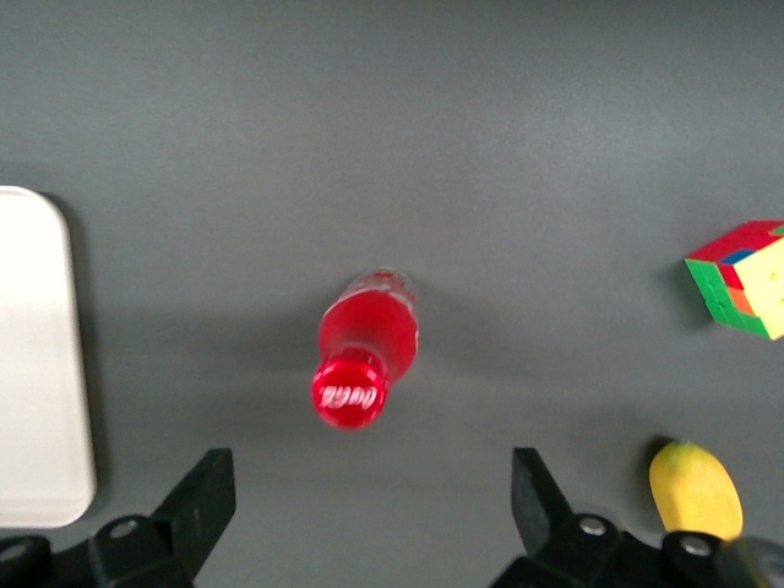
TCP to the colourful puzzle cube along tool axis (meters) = 0.15
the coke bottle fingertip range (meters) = 0.06
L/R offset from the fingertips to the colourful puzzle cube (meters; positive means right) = 0.22
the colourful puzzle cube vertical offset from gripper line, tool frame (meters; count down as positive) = -0.05
